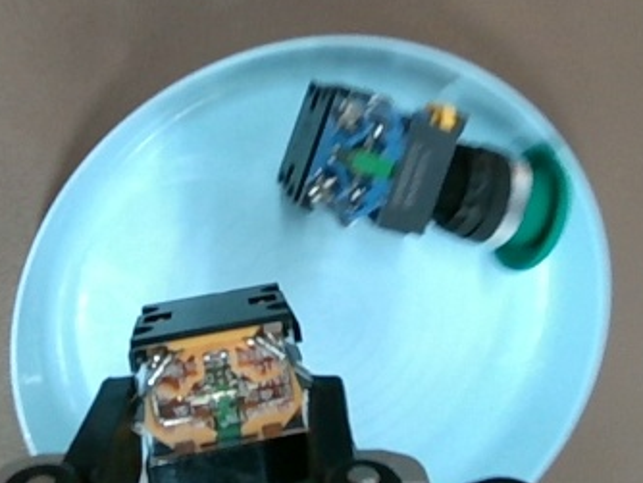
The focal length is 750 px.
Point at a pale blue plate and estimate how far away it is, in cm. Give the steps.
Pixel: (153, 226)
Endpoints: (42, 227), (608, 287)
Size in the image = sqrt((608 - 42)^2 + (287 - 227)^2) = 569 px
Actual size: about 17.4 cm
Depth = focal length * actual size / size in the image = 750 * 17.4 / 569 = 22.9 cm
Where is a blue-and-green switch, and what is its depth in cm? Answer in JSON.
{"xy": [411, 174], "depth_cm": 20.2}
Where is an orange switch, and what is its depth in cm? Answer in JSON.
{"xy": [218, 385], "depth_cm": 15.2}
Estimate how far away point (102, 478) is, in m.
0.13
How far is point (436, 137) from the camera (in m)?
0.20
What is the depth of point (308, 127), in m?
0.21
